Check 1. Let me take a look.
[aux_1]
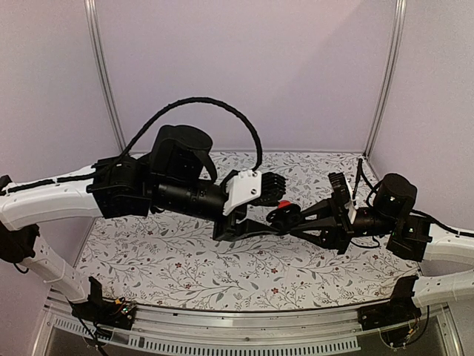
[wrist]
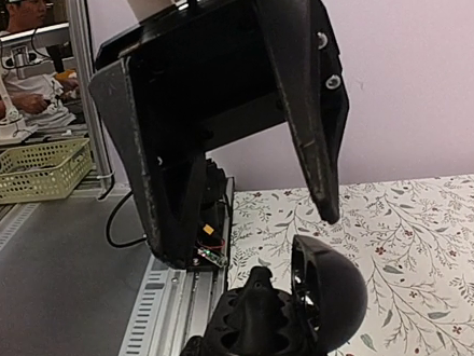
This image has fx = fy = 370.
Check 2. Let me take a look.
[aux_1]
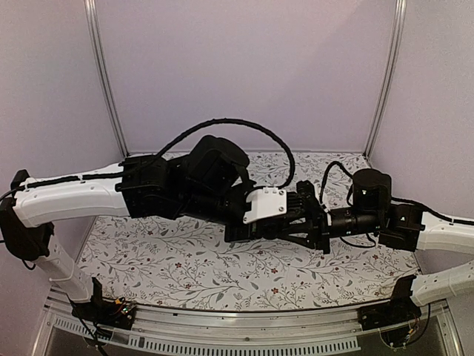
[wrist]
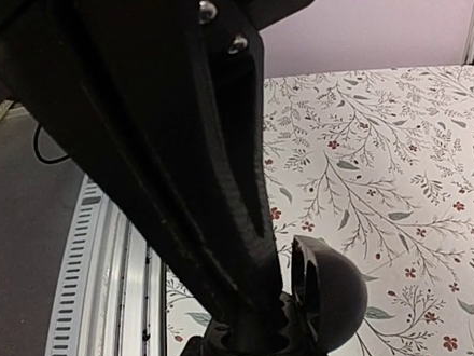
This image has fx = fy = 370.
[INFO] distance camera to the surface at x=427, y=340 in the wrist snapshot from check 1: 0.39 m
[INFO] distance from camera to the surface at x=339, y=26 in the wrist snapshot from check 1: 0.68 m
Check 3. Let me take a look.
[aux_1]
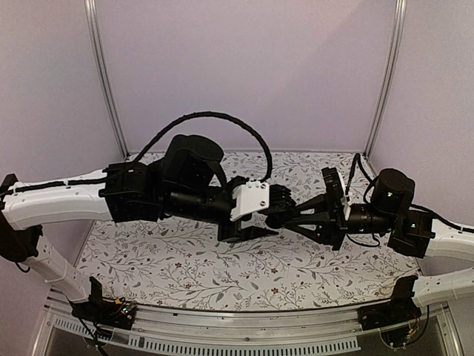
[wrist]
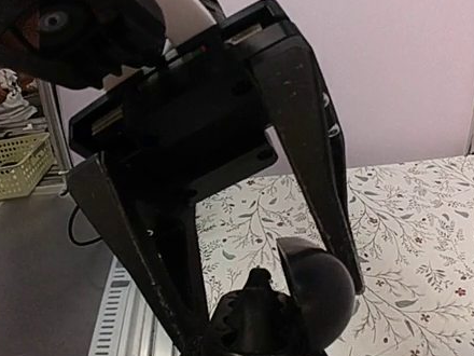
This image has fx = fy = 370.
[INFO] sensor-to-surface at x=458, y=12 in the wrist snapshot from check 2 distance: 0.69 m
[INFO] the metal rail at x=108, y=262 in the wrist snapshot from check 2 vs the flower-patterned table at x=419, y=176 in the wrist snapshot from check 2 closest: the metal rail
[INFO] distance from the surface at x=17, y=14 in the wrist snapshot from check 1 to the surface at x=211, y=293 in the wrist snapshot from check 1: 1.27 m
